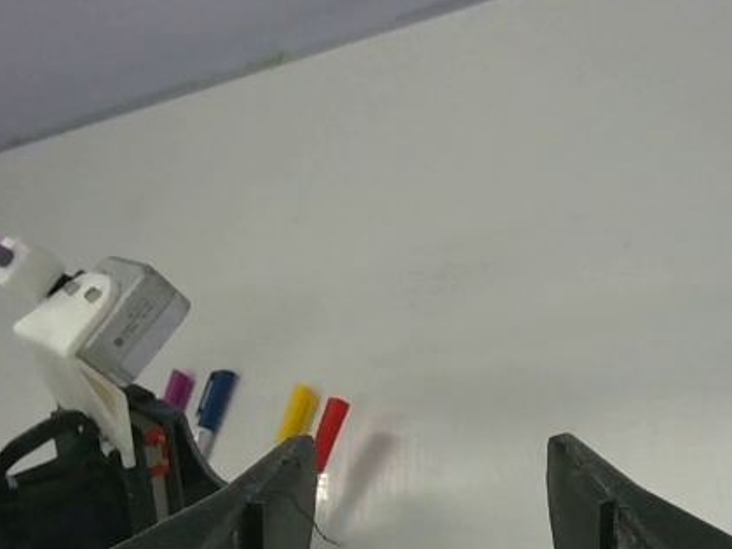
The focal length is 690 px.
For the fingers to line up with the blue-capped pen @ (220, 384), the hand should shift 138 millimetres to the left.
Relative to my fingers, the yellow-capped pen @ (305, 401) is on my left.
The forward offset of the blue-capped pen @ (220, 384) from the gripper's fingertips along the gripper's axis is 193 millimetres.
